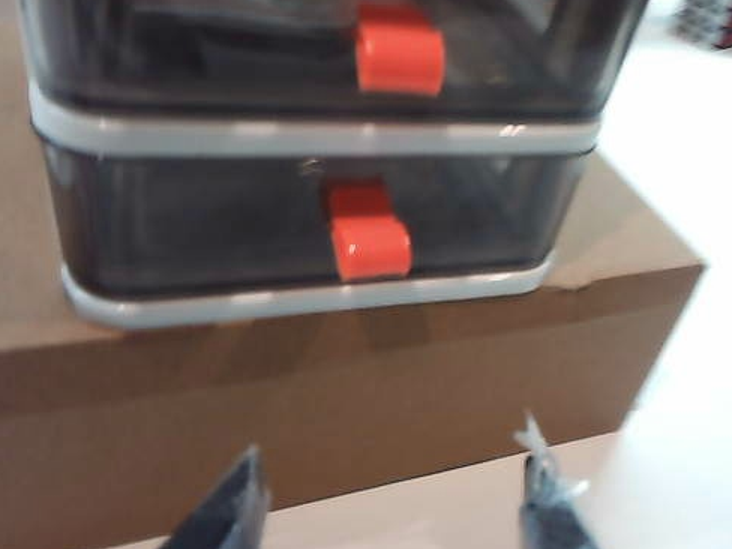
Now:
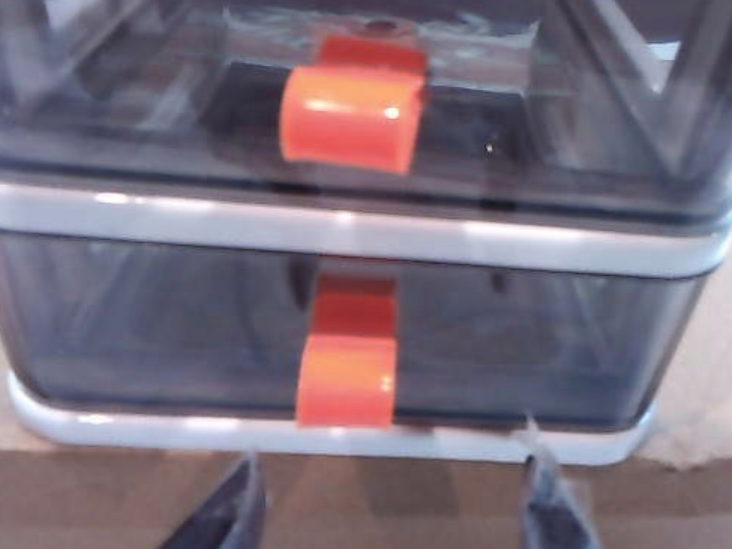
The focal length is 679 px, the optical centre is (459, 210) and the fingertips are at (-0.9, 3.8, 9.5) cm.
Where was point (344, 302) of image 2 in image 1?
[352, 194]
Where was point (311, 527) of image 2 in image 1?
[325, 368]
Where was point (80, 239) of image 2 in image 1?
[161, 157]
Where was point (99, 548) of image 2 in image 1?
[156, 413]
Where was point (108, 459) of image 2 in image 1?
[169, 337]
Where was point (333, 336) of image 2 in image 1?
[353, 219]
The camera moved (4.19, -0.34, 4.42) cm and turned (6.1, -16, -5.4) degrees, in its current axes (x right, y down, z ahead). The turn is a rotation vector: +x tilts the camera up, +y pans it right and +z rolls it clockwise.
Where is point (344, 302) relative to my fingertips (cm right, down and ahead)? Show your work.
Same point in image 1: (352, 194)
Lens distortion: small
Without the rotation = (352, 194) rotated by (-6.1, 16, 5.4) degrees = (541, 266)
Parallax in x = 541 - 344 = 197 px
Pixels from centre = 541 - 459 = 82 px
Depth = (focal length * move right - pixels from centre * move ahead) / parallax = (679 * 4.19 - 82 * 4.42) / 197 = (2845.01 - 362.44) / 197 = 2482.57 / 197 = 12.6 cm
Right of the camera = (x - centre x) * depth / focal length = (344 - 459) * 12.6 / 679 = -2.1 cm
Down from the camera = (y - centre y) * depth / focal length = (302 - 210) * 12.6 / 679 = 1.7 cm
Offset = (right, down, depth) - fingertips = (-2.1, 1.7, 12.6) - (-0.9, 3.8, 9.5) = (-1.2, -2.1, 3.1) cm
Between the fingers? no
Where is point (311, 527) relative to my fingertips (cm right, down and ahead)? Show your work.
Same point in image 1: (325, 368)
Lens distortion: small
Without the rotation = (325, 368) rotated by (-6.1, 16, 5.4) degrees = (497, 438)
Parallax in x = 497 - 311 = 186 px
Pixels from centre = 497 - 459 = 38 px
Depth = (focal length * move right - pixels from centre * move ahead) / parallax = (679 * 4.19 - 38 * 4.42) / 186 = (2845.01 - 167.96) / 186 = 2677.05 / 186 = 14.4 cm
Right of the camera = (x - centre x) * depth / focal length = (311 - 459) * 14.4 / 679 = -3.1 cm
Down from the camera = (y - centre y) * depth / focal length = (527 - 210) * 14.4 / 679 = 6.7 cm
Offset = (right, down, depth) - fingertips = (-3.1, 6.7, 14.4) - (-0.9, 3.8, 9.5) = (-2.2, 2.9, 4.9) cm
Between the fingers? no
